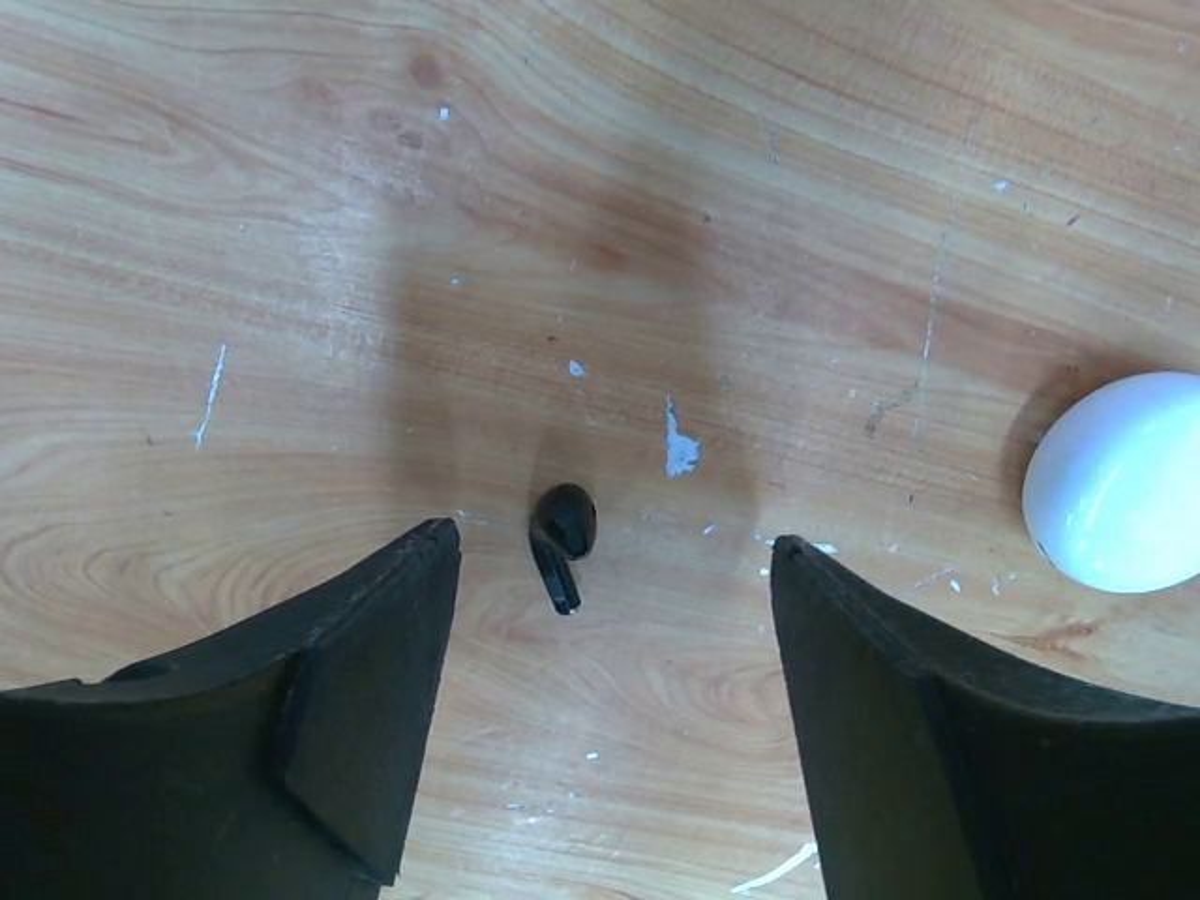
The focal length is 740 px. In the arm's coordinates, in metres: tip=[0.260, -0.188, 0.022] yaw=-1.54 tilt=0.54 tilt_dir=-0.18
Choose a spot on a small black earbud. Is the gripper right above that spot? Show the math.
Small black earbud: at (565, 514)
Where the gripper would land: (602, 523)
Offset right in the picture ≈ -0.008 m
Offset up in the picture ≈ 0.007 m
Picture right, in the arm's axes = (cos(yaw), sin(yaw)) = (cos(-1.54), sin(-1.54)) = (0.031, -1.000)
Picture up, in the arm's axes = (-sin(yaw), cos(yaw)) = (1.000, 0.031)
Move = offset right × picture right + offset up × picture up = -0.008 × (0.031, -1.000) + 0.007 × (1.000, 0.031) = (0.007, 0.008) m
Goal = tip + move = (0.260, -0.188) + (0.007, 0.008) = (0.267, -0.180) m
Length of the move = √(0.007² + 0.008²) = 0.011 m
Lined up (within 0.02 m)? 0.011 < 0.02, so yes
